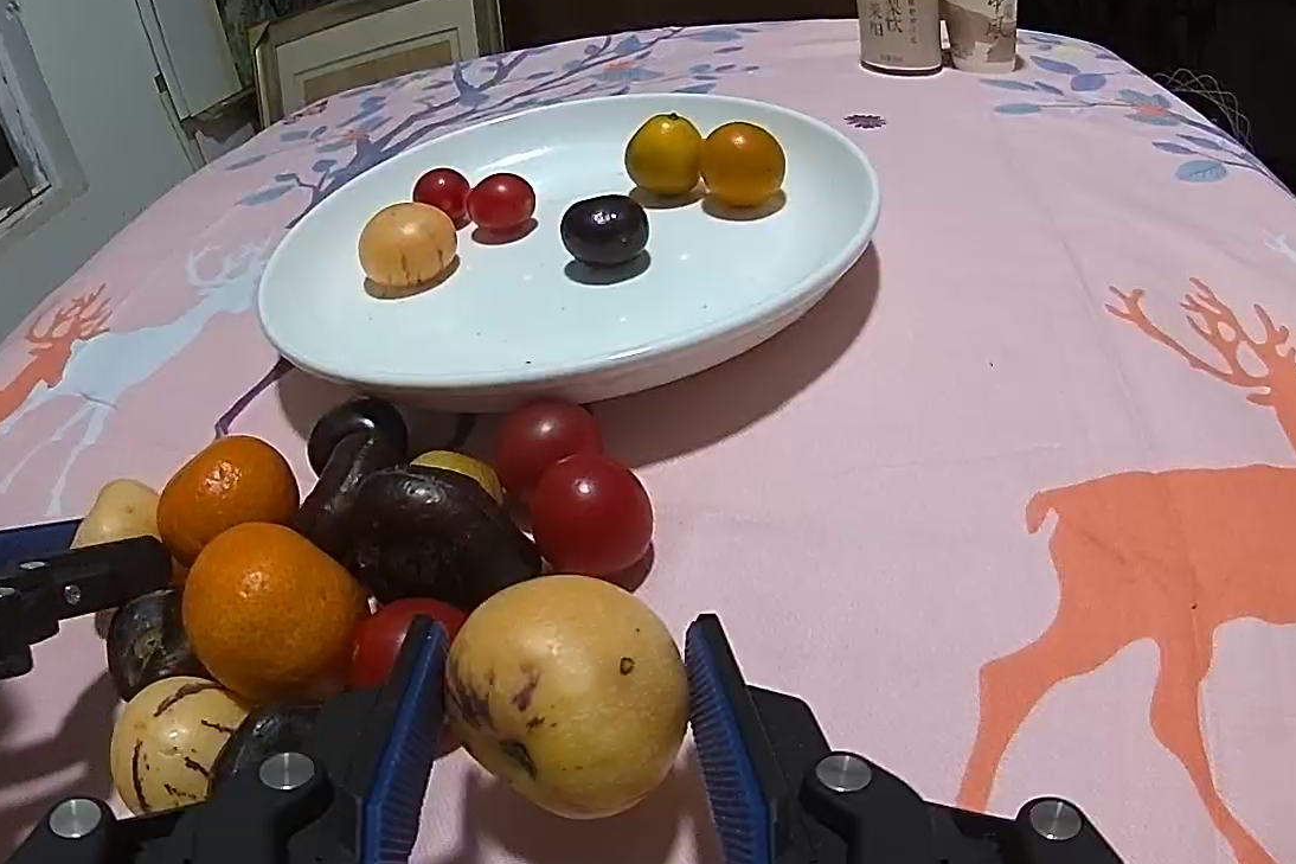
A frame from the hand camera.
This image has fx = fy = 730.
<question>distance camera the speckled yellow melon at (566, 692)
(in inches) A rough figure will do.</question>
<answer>4 in</answer>
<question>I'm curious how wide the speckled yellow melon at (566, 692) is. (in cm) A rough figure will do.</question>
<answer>4 cm</answer>
